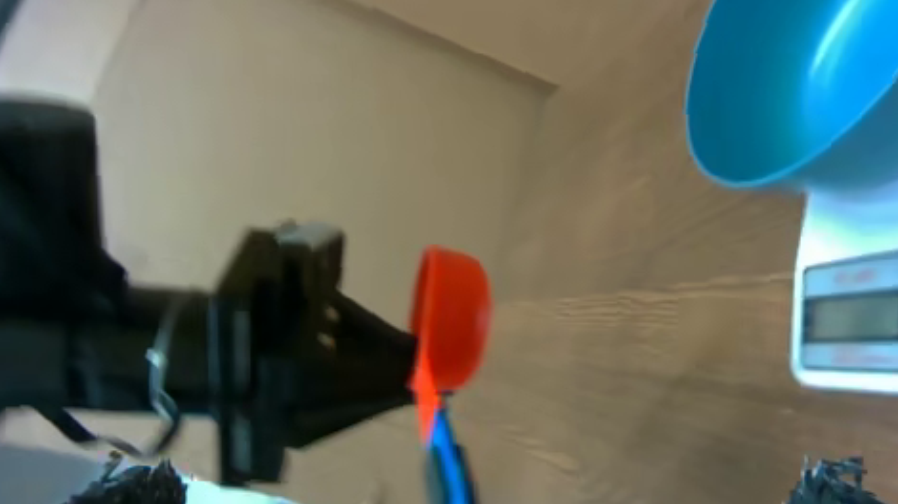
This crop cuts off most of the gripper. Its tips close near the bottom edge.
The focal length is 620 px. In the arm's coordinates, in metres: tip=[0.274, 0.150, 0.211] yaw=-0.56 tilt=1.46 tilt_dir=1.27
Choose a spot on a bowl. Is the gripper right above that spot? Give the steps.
Bowl: pixel (837, 56)
Going straight down, the gripper lands: right of the picture
Gap right in the picture ≈ 0.038 m (as if seen from straight overhead; perspective puts the point's pixel left of the landing spot)
Gap up in the picture ≈ 0.272 m
Picture right, in the arm's axes = (cos(yaw), sin(yaw)) = (cos(-0.56), sin(-0.56)) = (0.847, -0.531)
Picture up, in the arm's axes = (-sin(yaw), cos(yaw)) = (0.531, 0.847)
Move = gap right × picture right + gap up × picture up = 0.038 × (0.847, -0.531) + 0.272 × (0.531, 0.847) = (0.177, 0.210) m
Target = tip + move = (0.274, 0.150) + (0.177, 0.210) = (0.451, 0.360) m
Distance to move = √(0.177² + 0.210²) = 0.275 m
Lined up (within 0.02 m)? 0.275 ≥ 0.02, so no
